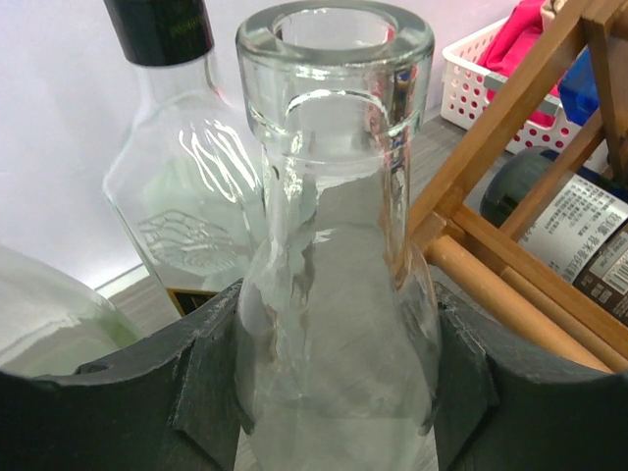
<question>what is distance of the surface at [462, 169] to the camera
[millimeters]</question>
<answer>161 mm.</answer>
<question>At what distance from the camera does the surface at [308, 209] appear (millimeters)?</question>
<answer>91 mm.</answer>
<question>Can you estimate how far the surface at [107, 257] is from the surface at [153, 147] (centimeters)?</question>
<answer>25.0 cm.</answer>
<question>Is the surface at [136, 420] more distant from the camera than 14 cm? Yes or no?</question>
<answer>No.</answer>
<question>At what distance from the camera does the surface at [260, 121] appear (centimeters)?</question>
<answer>8.3 cm.</answer>
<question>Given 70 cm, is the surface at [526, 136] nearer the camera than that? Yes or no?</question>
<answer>Yes.</answer>
